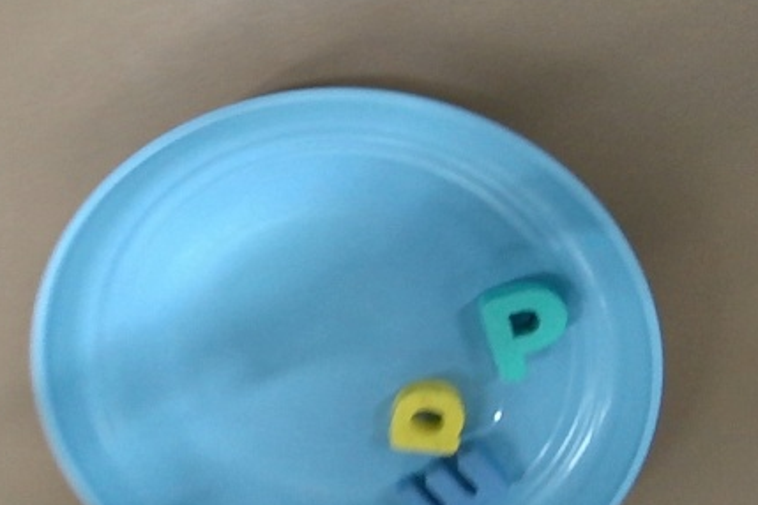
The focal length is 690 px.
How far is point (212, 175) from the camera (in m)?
0.21
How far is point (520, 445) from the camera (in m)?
0.24
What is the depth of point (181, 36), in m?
0.20
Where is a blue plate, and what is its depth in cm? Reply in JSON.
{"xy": [251, 219], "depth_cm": 21.7}
